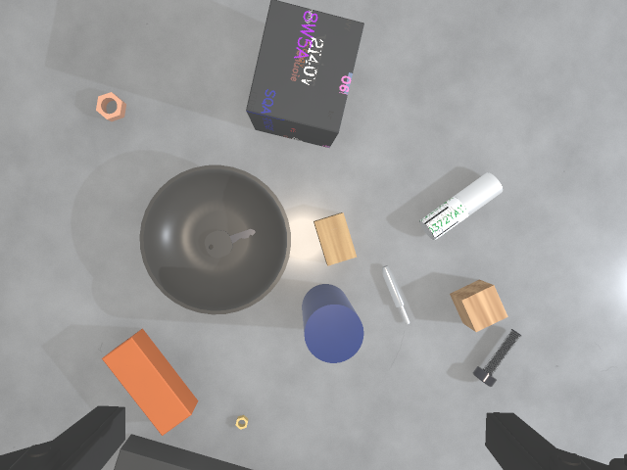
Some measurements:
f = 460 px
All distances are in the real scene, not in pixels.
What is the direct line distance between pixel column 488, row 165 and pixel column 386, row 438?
Approximately 255 mm
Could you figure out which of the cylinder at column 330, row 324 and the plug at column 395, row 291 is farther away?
The plug
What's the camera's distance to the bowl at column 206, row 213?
Approximately 384 mm
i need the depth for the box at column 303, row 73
Approximately 307 mm
